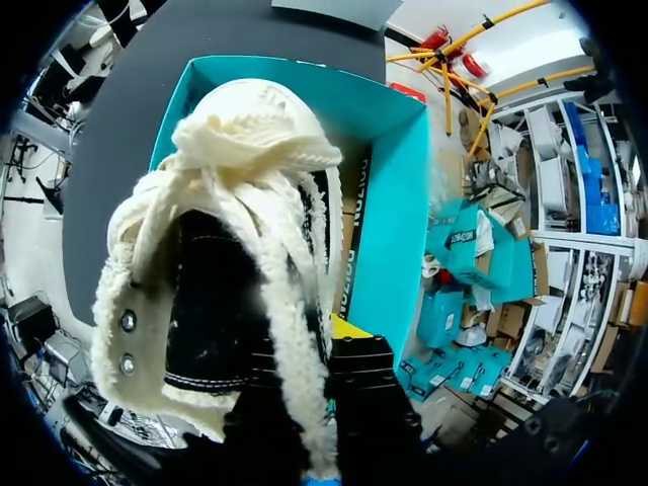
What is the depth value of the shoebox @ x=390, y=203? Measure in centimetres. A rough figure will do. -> Roughly 28 cm.
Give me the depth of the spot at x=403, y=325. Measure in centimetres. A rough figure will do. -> It's 22 cm away.
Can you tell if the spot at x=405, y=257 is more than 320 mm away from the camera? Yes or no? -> no
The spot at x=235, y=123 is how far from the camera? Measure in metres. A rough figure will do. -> The spot at x=235, y=123 sits about 0.07 m away.
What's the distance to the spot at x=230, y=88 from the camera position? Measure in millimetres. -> Approximately 98 mm.
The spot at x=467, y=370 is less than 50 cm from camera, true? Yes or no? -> no
